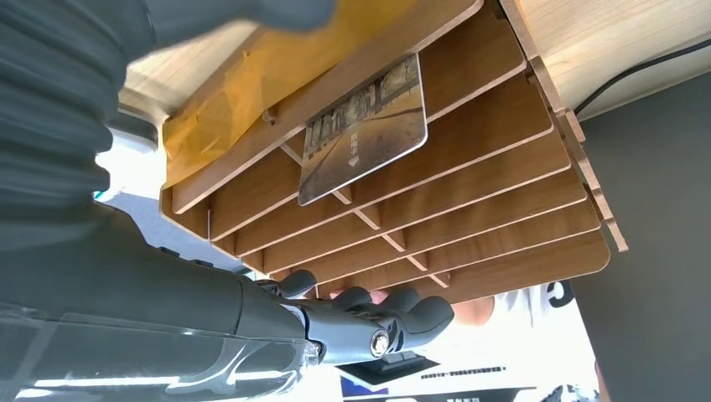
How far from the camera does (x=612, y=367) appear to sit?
0.717ft

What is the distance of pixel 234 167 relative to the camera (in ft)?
0.615

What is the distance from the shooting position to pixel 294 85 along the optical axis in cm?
16.6

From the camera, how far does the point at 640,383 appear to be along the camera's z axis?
0.209 metres

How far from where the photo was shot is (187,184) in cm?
21.8

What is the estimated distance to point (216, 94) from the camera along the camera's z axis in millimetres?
214
